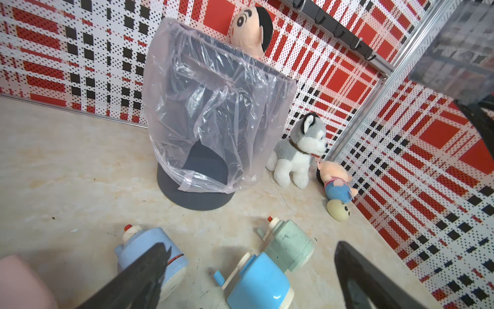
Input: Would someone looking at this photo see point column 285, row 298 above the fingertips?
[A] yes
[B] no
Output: [B] no
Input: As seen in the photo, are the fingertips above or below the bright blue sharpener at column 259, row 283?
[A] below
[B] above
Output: [B] above
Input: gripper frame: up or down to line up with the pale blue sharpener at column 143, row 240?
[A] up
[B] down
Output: [B] down
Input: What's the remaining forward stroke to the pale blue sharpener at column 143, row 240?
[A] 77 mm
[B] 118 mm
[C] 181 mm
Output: [A] 77 mm
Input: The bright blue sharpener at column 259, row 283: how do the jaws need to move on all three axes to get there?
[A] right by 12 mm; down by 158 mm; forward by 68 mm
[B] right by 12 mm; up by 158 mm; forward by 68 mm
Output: [A] right by 12 mm; down by 158 mm; forward by 68 mm
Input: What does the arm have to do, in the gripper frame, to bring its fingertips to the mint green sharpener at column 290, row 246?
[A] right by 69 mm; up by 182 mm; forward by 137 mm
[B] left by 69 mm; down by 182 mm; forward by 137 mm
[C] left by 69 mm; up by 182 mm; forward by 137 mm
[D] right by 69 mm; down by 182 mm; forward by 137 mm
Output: [D] right by 69 mm; down by 182 mm; forward by 137 mm
